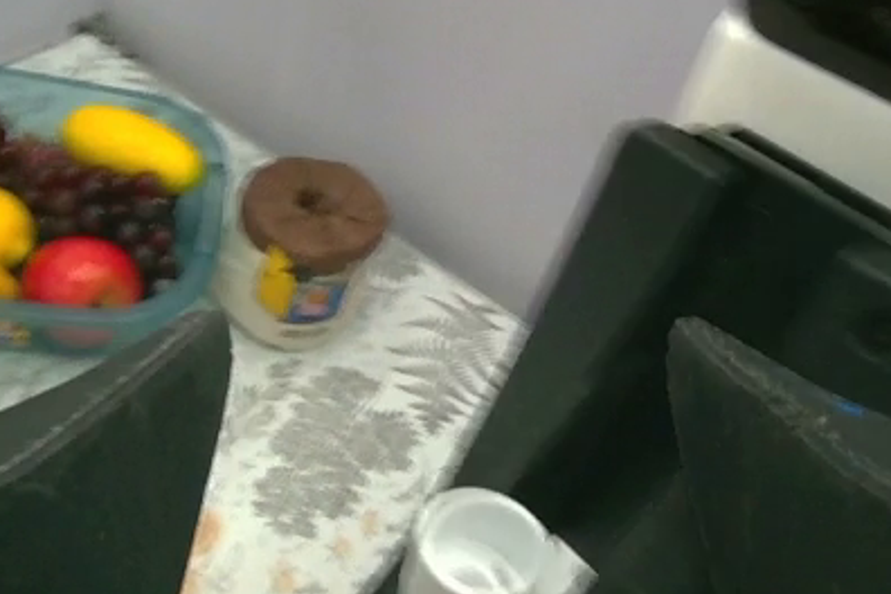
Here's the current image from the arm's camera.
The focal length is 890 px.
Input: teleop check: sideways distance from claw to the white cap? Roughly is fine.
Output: About 5 millimeters right, I think.
